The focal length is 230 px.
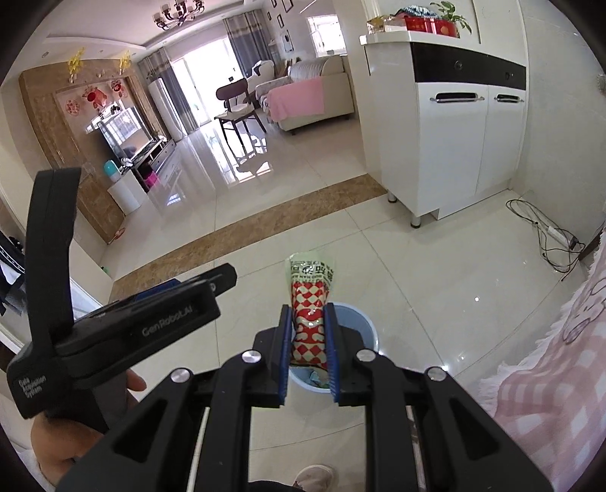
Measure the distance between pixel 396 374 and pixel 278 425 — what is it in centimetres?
79.9

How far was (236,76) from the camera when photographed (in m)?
4.03

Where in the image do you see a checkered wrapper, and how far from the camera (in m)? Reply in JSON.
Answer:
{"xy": [311, 314], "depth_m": 0.117}

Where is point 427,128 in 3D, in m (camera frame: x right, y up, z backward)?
(0.439, 0.449, -0.667)

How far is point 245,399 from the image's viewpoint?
5.7 centimetres

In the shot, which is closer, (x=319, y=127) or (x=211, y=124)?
(x=319, y=127)

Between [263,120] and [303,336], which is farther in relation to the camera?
[263,120]

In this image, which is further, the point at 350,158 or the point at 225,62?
the point at 225,62

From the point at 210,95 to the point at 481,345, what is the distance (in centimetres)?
605.2

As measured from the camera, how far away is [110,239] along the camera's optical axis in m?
1.96

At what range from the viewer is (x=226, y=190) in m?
1.79

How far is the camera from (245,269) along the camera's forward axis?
113.4cm

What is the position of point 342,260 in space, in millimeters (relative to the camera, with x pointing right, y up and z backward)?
(168, -35, -1032)

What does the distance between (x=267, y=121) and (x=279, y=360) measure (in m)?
3.28

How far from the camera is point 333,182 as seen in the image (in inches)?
58.08

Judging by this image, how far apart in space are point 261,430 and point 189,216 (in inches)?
62.95

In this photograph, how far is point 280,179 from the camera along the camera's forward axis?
166.8cm

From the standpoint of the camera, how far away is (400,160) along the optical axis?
0.92 meters
